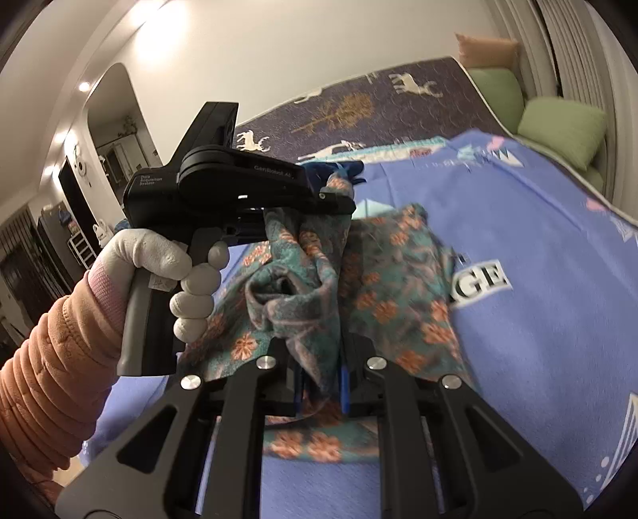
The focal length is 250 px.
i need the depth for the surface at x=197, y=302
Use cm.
Around 12.9 centimeters.
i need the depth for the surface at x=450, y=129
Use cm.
Around 87.8 centimeters.
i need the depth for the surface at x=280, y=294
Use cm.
Around 10.1 centimeters.
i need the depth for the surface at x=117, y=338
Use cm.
Around 10.4 centimeters.
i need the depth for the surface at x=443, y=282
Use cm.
Around 17.9 centimeters.
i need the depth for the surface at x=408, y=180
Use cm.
Around 41.6 centimeters.
